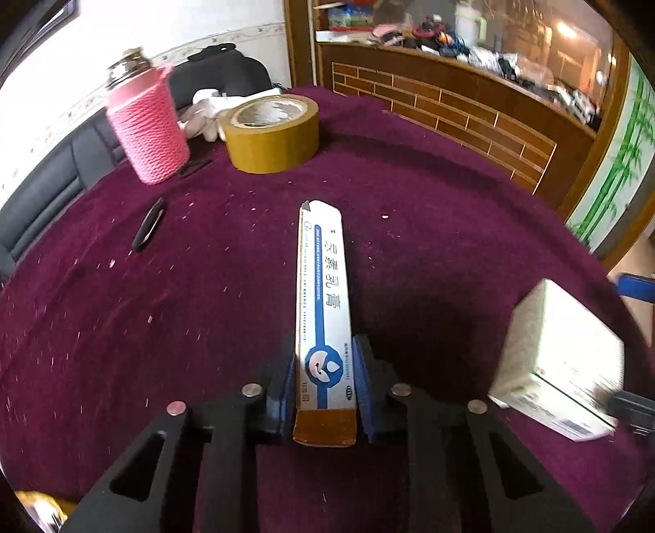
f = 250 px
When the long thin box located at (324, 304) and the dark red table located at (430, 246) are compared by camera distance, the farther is the dark red table.
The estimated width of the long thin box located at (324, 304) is 0.027 metres.
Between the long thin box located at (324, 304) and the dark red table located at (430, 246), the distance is 0.104 metres.
